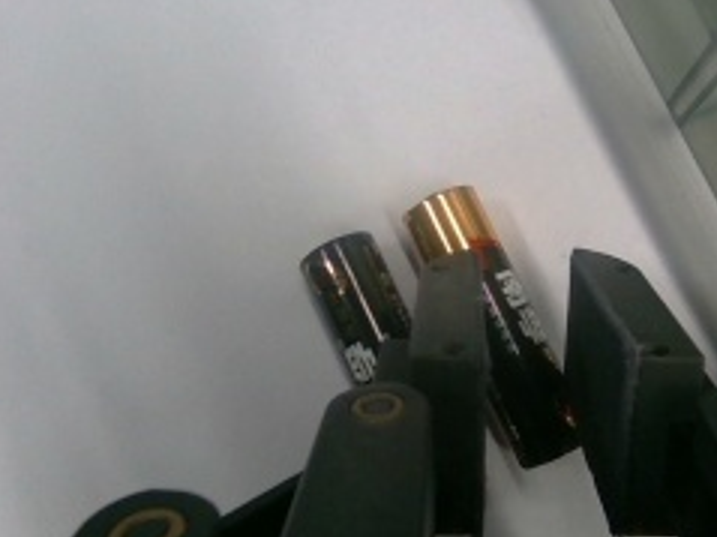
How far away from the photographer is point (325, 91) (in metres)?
0.133

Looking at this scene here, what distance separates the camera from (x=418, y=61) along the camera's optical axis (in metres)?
0.131

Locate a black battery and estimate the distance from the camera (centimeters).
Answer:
(358, 304), 11.1 centimeters

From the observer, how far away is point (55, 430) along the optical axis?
13.2 cm

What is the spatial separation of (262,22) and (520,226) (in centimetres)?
6.7

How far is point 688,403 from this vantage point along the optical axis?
0.068m

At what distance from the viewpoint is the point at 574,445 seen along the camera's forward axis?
0.295 ft

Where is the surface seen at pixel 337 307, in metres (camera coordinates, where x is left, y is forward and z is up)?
(0.003, 0.113, -0.007)

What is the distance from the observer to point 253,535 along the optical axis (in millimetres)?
66

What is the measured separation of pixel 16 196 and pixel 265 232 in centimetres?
5.1

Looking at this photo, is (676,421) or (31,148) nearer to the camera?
(676,421)

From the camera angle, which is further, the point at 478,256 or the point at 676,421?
the point at 478,256

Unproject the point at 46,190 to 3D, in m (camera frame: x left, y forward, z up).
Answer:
(0.060, 0.140, 0.015)

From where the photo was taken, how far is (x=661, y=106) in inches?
4.72

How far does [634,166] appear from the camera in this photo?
12.0 centimetres

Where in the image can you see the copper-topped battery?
[490,325]

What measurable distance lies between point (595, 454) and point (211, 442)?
7.4 cm

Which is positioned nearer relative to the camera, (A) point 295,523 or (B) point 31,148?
(A) point 295,523

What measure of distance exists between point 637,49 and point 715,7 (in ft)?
0.116
